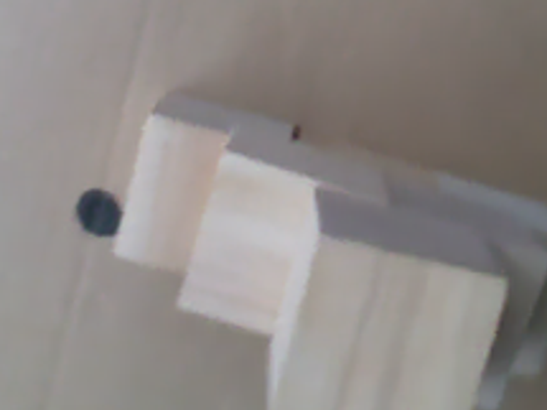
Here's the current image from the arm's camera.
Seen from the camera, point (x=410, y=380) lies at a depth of 34.4cm.
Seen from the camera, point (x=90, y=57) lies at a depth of 49.9cm.
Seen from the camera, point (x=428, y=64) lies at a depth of 49.8cm.
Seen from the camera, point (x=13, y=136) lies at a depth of 50.8cm.
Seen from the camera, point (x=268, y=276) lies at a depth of 39.8cm.
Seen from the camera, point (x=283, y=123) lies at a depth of 50.4cm.
